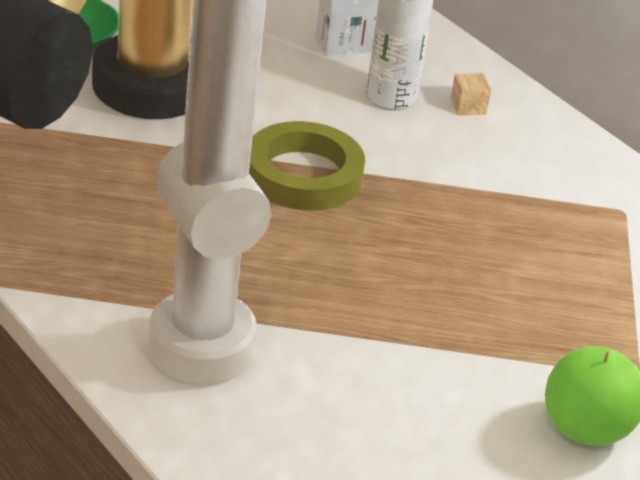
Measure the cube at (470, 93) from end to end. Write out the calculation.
Real size ≈ 4.2 cm
Opposite edges: (470, 73), (470, 114)
Apparent size = 114 − 73 = 41 px
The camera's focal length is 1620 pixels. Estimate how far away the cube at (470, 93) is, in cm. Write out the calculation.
Distance from the camera = focal length × real size ÷ apparent size = 1620 × 4.2 ÷ 41 = 166.0 cm
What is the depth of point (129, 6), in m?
1.550
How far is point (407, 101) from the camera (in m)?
1.643
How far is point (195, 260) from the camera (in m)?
1.244
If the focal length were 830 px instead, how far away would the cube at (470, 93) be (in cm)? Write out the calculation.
Distance from the camera = focal length × real size ÷ apparent size = 830 × 4.2 ÷ 41 = 85.0 cm
